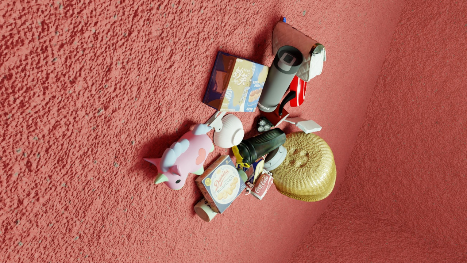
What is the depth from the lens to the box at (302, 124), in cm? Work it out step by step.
Opposite edges: (283, 120), (321, 128)
True span across the view ≈ 17.7 cm
Span in pixels = √((321 − 283)² + (128 − 120)²) = 39 px
Focal length ≈ 330 px
Depth = focal length × true span / span in pixels = 330 × 17.7 / 39 = 149.8 cm
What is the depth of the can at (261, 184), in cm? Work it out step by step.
Opposite edges: (271, 173), (256, 197)
True span across the view ≈ 10.7 cm
Span in pixels = √((271 − 256)² + (197 − 173)²) = 28 px
Depth = focal length × true span / span in pixels = 330 × 10.7 / 28 = 126.1 cm
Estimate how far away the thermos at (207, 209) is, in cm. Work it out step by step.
Opposite edges: (199, 216), (244, 171)
True span across the view ≈ 23.4 cm
Span in pixels = √((244 − 199)² + (216 − 171)²) = 64 px
Depth = focal length × true span / span in pixels = 330 × 23.4 / 64 = 120.7 cm
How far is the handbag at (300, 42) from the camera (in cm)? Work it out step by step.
Opposite edges: (272, 36), (322, 68)
True span across the view ≈ 19.4 cm
Span in pixels = √((322 − 272)² + (68 − 36)²) = 59 px
Depth = focal length × true span / span in pixels = 330 × 19.4 / 59 = 108.5 cm
